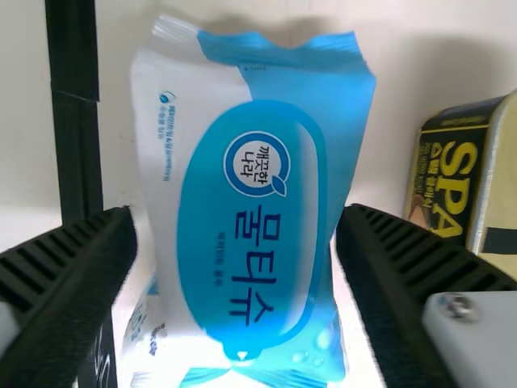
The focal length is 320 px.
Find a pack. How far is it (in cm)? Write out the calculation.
Position in the image: (251, 187)
Endpoints: (144, 194), (340, 212)
Apparent size = √((340 − 144)² + (212 − 194)²) = 197 px
Actual size ≈ 6.1 cm
Distance from the camera = focal length × actual size ÷ apparent size = 320 × 6.1 ÷ 197 = 9.9 cm
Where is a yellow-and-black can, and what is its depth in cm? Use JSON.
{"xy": [452, 170], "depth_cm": 13.2}
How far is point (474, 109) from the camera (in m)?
0.128
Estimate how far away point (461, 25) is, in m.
0.157
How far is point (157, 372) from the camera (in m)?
0.105
